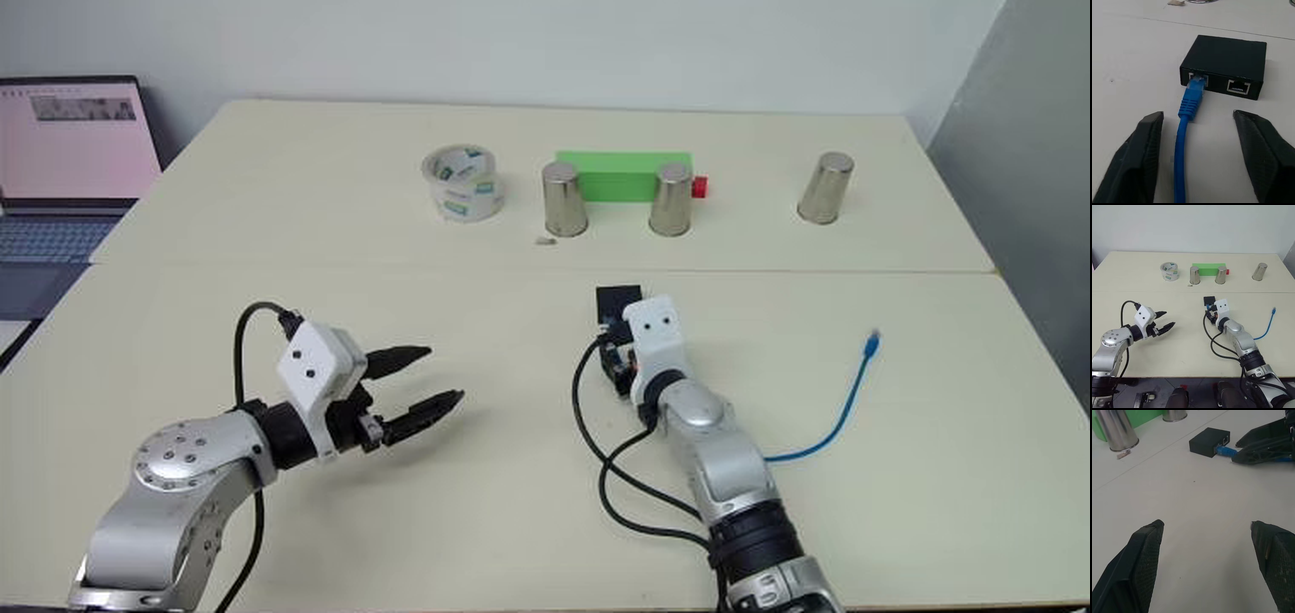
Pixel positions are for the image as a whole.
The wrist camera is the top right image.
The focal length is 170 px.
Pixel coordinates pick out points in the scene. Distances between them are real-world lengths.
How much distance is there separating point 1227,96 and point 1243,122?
3.7 cm

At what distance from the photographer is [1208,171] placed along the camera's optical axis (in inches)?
3.45

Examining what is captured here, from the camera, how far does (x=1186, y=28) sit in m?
0.201

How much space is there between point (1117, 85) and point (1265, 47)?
0.401ft

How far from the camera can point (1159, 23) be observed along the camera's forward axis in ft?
0.699

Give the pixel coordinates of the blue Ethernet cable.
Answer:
[1180,140]

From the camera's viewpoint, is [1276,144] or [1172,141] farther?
[1172,141]

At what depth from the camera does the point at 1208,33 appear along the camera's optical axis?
191mm

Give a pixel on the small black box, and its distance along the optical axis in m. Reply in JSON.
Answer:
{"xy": [1226, 63], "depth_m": 0.121}

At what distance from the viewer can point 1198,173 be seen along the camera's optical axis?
87 millimetres

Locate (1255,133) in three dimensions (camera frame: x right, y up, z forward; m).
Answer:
(0.027, -0.014, 0.075)

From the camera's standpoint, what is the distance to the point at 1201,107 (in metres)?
0.118

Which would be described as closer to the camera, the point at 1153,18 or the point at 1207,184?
the point at 1207,184

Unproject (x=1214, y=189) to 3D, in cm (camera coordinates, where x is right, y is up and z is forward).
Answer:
(1.0, -4.4, 8.3)

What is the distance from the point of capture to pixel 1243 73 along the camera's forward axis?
4.45 inches

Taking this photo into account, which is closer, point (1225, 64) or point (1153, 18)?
point (1225, 64)

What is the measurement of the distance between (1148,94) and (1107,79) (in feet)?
0.145

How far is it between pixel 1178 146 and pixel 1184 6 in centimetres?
23.1

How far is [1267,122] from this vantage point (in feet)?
0.258
